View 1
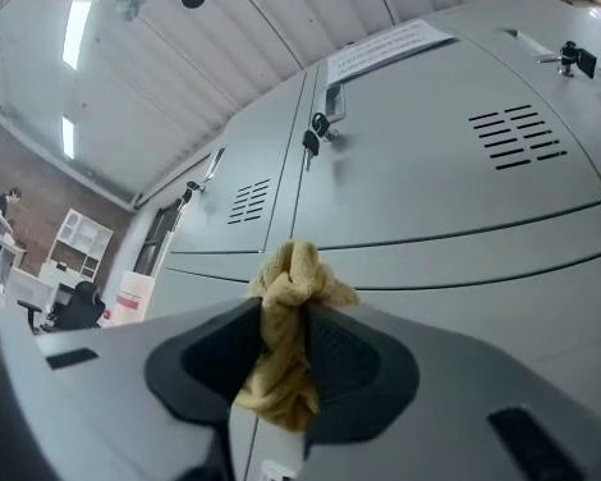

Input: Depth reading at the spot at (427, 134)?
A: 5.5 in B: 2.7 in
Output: A
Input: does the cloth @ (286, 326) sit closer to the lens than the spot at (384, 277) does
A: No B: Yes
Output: B
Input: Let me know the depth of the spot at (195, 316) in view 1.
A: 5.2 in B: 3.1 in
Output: B
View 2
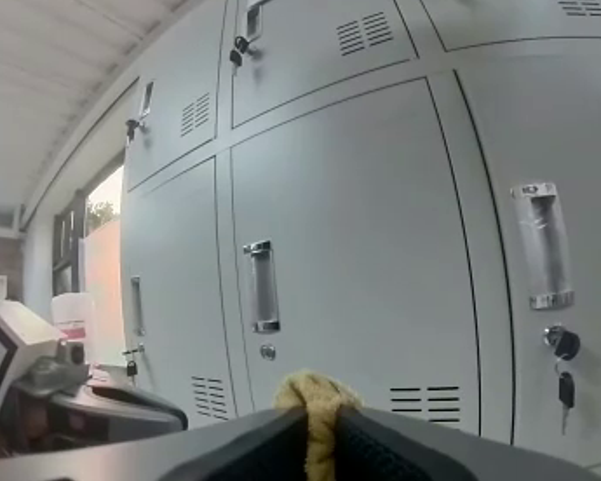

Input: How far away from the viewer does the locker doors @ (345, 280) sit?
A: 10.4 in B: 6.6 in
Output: A
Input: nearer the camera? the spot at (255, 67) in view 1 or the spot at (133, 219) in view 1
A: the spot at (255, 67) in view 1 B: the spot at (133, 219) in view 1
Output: A
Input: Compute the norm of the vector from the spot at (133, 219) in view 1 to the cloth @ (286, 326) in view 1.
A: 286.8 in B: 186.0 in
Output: B
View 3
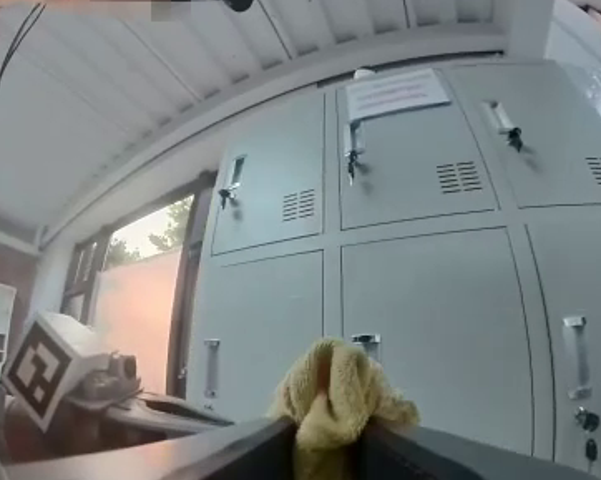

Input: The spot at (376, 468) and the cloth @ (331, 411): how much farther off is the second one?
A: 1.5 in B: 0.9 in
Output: B
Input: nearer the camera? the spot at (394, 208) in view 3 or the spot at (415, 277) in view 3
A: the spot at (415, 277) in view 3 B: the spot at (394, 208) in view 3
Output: A
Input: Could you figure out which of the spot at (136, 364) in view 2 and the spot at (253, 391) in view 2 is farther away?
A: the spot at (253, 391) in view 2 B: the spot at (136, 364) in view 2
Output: B
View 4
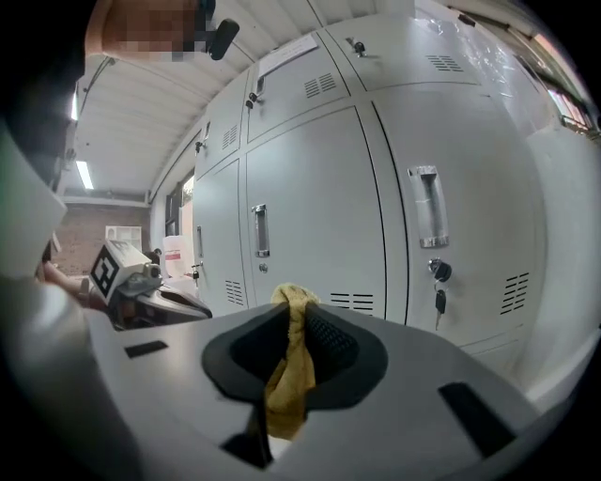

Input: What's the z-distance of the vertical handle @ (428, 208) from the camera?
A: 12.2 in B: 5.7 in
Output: B
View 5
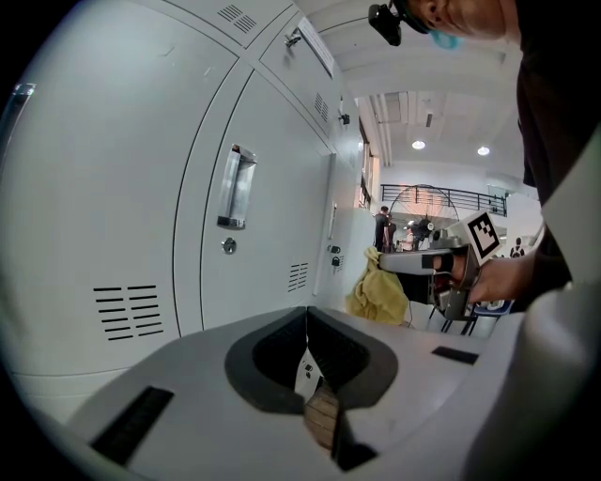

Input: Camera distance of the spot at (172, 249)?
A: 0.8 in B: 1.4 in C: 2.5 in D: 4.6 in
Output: D
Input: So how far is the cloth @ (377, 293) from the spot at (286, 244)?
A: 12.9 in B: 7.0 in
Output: B
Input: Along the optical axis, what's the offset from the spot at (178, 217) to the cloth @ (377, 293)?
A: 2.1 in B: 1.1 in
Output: A
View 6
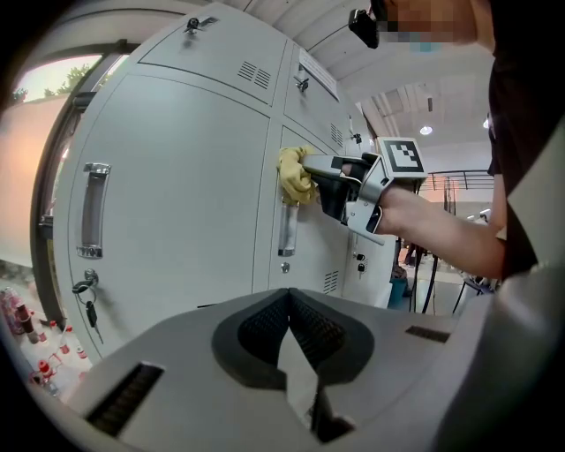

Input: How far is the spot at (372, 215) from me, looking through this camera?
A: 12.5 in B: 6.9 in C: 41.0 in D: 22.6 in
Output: B
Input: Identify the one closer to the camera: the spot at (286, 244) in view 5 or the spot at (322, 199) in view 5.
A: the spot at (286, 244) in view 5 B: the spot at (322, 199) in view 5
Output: A
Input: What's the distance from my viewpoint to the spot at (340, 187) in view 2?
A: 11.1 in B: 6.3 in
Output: A
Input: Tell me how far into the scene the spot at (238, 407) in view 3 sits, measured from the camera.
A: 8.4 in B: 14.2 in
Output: B
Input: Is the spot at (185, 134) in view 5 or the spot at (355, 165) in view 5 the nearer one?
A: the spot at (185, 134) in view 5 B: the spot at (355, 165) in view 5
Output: A
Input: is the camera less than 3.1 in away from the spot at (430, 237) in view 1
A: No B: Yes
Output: A
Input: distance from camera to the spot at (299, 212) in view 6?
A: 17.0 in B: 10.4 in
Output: B
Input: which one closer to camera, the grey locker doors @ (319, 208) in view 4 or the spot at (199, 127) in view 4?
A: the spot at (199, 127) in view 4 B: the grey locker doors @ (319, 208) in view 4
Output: B
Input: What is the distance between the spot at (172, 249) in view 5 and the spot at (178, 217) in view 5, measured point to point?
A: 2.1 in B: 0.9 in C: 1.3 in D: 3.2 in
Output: C
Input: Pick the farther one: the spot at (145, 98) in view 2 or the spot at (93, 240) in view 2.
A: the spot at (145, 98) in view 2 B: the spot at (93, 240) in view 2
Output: B
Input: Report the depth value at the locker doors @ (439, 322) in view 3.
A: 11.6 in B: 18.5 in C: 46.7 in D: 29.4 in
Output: A
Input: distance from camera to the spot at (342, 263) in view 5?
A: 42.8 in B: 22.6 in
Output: B
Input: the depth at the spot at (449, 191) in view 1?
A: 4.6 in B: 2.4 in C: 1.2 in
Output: A
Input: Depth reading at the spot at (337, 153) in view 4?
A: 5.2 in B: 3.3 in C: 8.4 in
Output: C
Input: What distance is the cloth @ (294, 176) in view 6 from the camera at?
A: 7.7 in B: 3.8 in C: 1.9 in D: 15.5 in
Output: A
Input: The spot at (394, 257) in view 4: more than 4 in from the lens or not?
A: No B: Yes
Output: B
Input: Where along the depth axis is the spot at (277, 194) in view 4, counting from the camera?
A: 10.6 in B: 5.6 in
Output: A
